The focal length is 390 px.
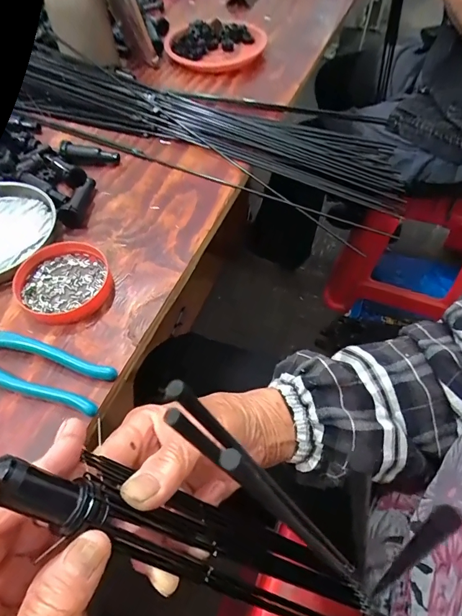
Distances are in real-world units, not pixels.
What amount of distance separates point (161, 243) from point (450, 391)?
0.279 metres

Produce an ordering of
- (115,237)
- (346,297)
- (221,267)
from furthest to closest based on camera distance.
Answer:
(221,267) > (346,297) > (115,237)

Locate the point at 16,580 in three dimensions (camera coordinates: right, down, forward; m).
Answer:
(-0.101, 0.128, 0.182)

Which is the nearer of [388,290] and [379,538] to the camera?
[379,538]

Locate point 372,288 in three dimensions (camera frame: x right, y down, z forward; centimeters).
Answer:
(41.4, -5.7, 113.3)

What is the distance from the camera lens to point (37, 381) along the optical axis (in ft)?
0.998

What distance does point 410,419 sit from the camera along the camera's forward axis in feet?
0.922

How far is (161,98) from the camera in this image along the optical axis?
19.90 inches

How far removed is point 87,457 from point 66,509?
1.20 inches

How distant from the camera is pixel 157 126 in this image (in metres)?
0.486

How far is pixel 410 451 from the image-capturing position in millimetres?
272

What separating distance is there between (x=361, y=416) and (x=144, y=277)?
8.69 inches

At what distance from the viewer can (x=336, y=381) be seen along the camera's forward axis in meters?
0.271

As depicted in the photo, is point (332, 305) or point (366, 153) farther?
point (332, 305)

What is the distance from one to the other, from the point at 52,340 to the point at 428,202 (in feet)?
2.662

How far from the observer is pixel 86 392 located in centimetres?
29.5

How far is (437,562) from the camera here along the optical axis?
21.8cm

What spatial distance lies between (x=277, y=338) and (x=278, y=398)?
104.2cm

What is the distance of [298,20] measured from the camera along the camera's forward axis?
78.6 cm

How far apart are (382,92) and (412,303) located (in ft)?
2.031

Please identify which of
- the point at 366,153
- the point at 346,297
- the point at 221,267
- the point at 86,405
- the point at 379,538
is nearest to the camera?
the point at 86,405

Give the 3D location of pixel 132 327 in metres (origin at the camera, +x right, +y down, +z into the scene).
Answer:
(-0.084, 0.017, 0.329)

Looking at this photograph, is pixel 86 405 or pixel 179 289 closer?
pixel 86 405
